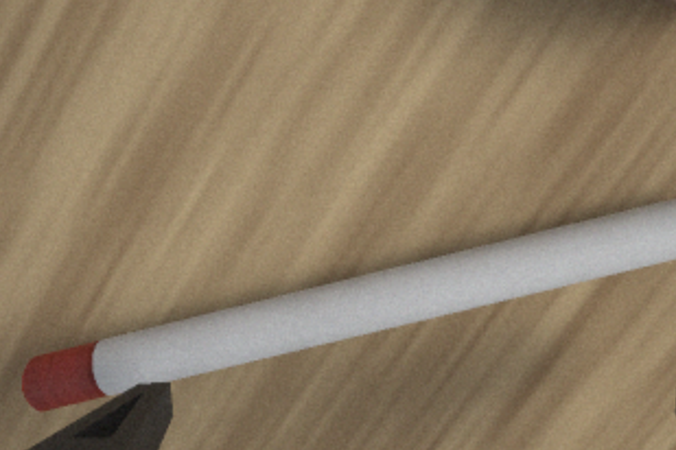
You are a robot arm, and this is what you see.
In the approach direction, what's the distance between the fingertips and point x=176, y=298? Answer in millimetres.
23 mm.
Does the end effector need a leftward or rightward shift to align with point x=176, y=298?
Left.
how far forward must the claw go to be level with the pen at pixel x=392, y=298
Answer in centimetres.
1.4 cm.
